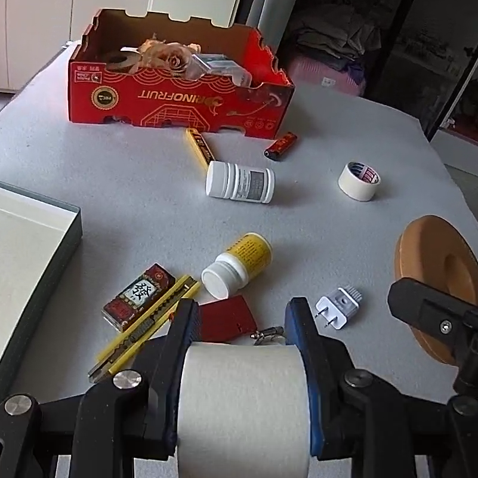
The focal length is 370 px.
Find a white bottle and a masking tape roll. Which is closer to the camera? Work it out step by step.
White bottle: pixel (241, 182), depth ~ 38.5 cm
Masking tape roll: pixel (360, 179), depth ~ 50.2 cm
Comparison: 38.5 < 50.2
Closer to the camera: white bottle
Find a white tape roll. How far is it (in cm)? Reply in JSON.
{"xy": [241, 418], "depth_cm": 7.4}
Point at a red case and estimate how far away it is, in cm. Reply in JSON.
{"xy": [228, 318], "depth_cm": 28.8}
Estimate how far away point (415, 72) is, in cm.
147.6
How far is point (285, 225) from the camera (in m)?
0.403
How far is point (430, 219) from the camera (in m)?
0.177
